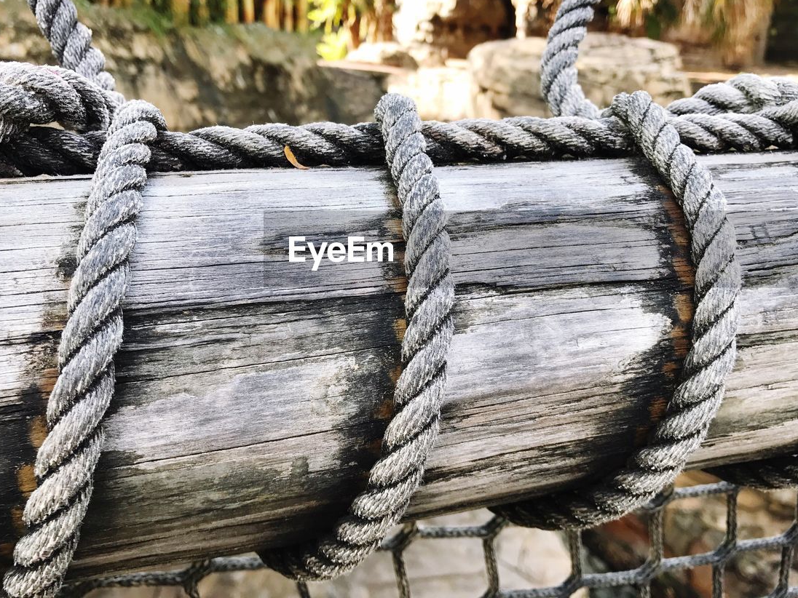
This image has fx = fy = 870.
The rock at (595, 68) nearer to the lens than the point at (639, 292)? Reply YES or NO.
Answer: NO
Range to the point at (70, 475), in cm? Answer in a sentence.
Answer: The distance from the camera to the point at (70, 475) comes out to 82.0 cm.
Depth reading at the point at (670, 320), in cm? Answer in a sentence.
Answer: The camera sees the point at (670, 320) at a depth of 92.5 cm.
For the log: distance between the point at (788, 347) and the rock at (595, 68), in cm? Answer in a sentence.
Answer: The rock at (595, 68) lies at a distance from the point at (788, 347) of about 306.8 cm.
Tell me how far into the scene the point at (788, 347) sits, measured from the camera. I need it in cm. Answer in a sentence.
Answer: Along the camera's viewing axis, the point at (788, 347) is 94.4 cm out.
